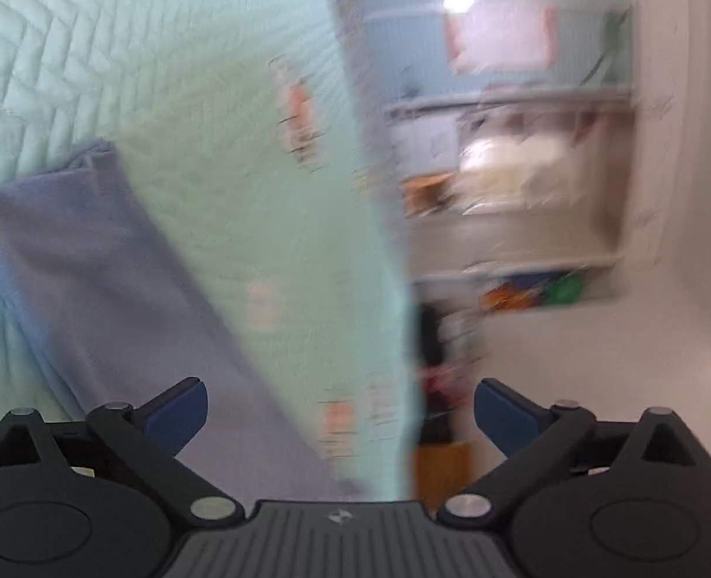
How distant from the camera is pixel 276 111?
1.407ft

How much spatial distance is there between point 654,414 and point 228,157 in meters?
0.318

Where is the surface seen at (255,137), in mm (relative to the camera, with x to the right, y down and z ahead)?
(-91, -139, 373)

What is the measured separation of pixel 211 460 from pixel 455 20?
243.4 centimetres

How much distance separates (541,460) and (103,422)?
9.8 centimetres

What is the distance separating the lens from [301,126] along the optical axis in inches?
20.29

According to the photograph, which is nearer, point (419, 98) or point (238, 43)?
point (238, 43)

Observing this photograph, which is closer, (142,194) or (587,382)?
(142,194)

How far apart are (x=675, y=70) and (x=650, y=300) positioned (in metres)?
1.601

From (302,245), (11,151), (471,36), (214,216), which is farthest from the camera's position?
(471,36)

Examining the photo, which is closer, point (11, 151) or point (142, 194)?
point (11, 151)

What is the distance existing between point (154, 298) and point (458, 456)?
5.607ft

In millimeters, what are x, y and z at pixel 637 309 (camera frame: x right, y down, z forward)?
(1986, 161, 2587)

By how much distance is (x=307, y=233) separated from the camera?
50.3 centimetres

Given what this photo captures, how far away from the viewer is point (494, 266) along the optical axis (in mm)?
2909

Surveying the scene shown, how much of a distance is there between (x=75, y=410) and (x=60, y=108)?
132 millimetres

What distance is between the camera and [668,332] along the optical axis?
7.761 ft

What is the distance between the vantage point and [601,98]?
2166 millimetres

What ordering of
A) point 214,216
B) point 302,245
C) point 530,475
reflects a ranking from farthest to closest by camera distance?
point 302,245
point 214,216
point 530,475

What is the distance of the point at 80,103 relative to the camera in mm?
162

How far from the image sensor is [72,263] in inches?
5.60

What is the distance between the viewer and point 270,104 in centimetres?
41.1

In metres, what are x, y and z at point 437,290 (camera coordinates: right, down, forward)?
(0.583, 0.014, 3.042)
